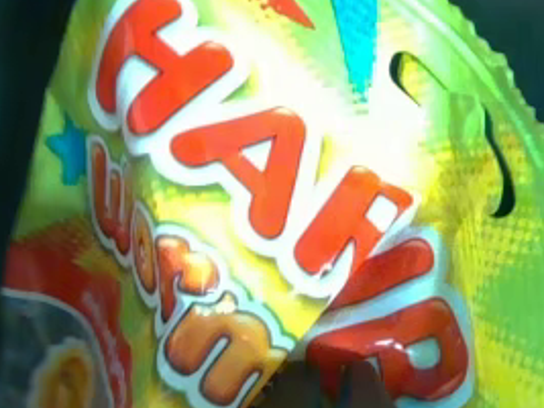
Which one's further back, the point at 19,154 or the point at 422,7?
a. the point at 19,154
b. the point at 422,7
a

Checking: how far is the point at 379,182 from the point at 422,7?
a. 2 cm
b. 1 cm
a

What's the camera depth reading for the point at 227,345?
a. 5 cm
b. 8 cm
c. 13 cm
b

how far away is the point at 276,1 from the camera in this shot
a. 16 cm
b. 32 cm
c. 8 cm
c

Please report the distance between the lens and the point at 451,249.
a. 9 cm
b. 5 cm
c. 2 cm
a

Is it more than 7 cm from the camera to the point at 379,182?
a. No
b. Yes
b

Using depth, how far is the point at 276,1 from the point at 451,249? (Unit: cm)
4 cm

